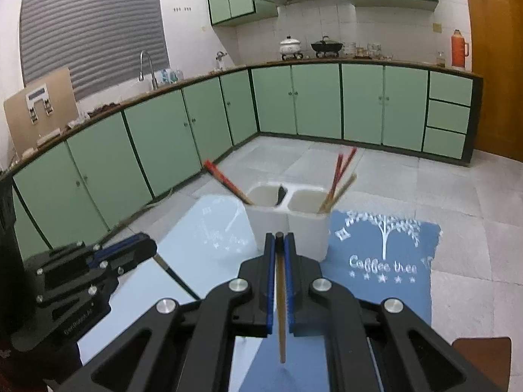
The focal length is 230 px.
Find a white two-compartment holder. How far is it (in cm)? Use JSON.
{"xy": [296, 215], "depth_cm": 35.9}
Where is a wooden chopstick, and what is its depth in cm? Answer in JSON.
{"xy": [209, 166], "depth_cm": 34.7}
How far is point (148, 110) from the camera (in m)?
1.346
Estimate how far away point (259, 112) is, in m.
2.368
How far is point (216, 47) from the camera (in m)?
2.324
